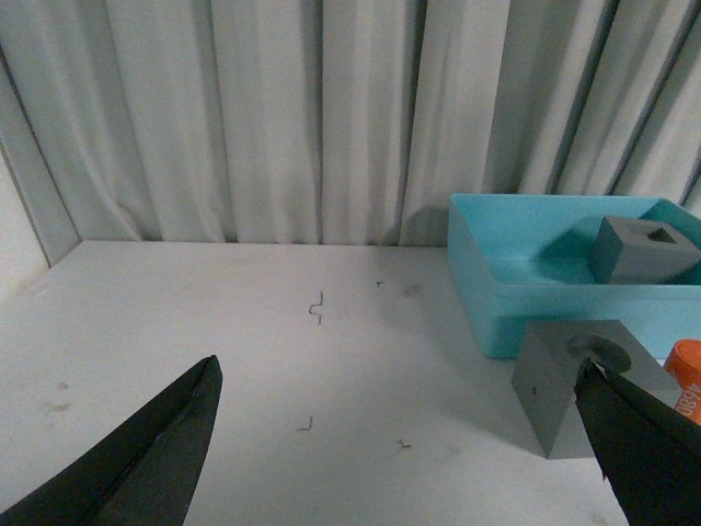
**Question:** is the point at (186,452) nearer to camera compared to the point at (95,307)
(A) No
(B) Yes
**Answer:** (B) Yes

**Question:** Now find how far the point at (95,307) is from the point at (354,34).
(A) 0.463 meters
(B) 0.213 meters
**Answer:** (A) 0.463 meters

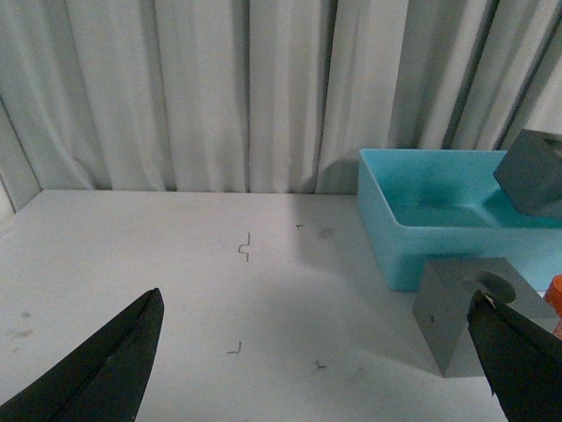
**Question:** is the box at (416,236) nearer to camera compared to the point at (123,64)
(A) Yes
(B) No
**Answer:** (A) Yes

**Question:** Now find how far the box at (416,236) is from the point at (201,123).
(A) 1.059 meters
(B) 0.628 meters
(C) 0.372 meters
**Answer:** (C) 0.372 meters

